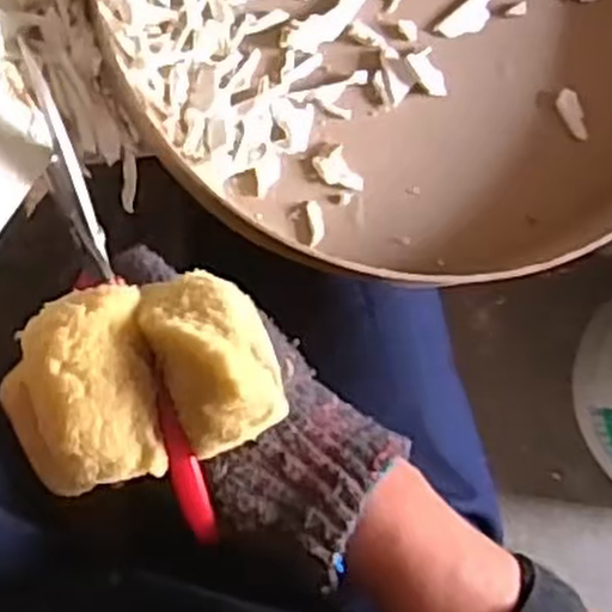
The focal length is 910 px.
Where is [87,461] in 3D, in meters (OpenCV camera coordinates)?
(-0.067, 0.047, 0.276)

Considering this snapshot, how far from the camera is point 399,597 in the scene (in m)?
0.311

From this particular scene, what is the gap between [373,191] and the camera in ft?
1.429

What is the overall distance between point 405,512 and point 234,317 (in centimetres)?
8.5

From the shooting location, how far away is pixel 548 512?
1.020 m

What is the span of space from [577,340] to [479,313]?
105 millimetres

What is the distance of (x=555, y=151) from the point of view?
45.5cm

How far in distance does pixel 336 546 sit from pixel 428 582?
0.099ft

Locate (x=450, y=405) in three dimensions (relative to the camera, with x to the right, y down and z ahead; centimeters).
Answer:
(6.8, 4.7, 47.8)

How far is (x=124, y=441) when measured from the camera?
27.9 cm

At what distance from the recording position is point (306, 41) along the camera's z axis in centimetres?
42.8

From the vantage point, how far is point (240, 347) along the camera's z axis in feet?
0.926

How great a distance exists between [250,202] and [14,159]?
130mm

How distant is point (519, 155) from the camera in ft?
1.484

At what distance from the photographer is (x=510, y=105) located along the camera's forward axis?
45.0cm

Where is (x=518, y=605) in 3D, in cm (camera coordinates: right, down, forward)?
(6.4, 9.2, 31.3)
